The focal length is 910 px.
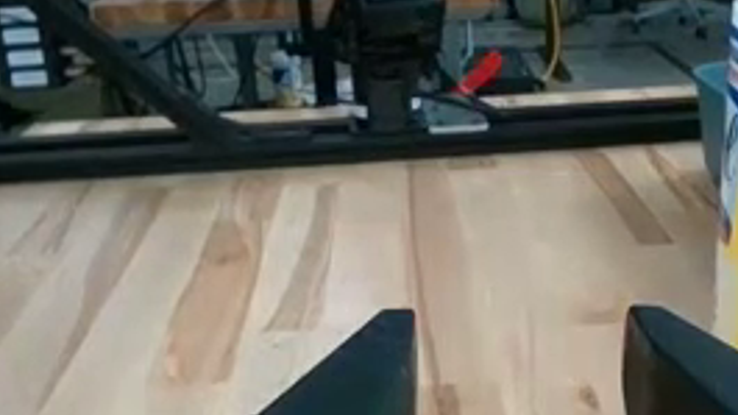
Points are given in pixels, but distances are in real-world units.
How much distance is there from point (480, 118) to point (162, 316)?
1.172 feet

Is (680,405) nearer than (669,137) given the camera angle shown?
Yes

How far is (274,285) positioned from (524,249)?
15.9cm

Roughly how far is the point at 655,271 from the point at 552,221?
103 mm

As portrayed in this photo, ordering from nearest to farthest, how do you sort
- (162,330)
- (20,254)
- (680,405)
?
(680,405) → (162,330) → (20,254)

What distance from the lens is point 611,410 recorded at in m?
0.41

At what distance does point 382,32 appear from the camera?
2.328 ft

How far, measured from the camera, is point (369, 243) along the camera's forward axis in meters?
0.61

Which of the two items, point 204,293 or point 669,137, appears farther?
point 669,137

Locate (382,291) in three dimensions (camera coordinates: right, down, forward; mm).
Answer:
(9, 49, 537)

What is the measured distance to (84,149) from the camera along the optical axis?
79.9 cm

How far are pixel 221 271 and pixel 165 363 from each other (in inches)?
4.41

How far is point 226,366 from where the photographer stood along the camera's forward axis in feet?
1.55

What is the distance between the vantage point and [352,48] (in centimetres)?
73.2

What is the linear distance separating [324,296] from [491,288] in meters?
0.10

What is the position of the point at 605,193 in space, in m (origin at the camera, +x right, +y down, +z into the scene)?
(0.175, -0.010, 0.656)

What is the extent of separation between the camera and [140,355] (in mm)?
490

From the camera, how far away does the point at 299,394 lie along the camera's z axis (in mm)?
82

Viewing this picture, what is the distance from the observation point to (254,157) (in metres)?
0.78

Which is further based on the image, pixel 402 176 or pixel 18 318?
pixel 402 176

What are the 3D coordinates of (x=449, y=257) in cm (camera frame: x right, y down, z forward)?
(5.2, 3.2, 57.2)

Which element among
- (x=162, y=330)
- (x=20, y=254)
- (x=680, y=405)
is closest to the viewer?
(x=680, y=405)

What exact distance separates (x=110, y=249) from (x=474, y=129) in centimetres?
30.8
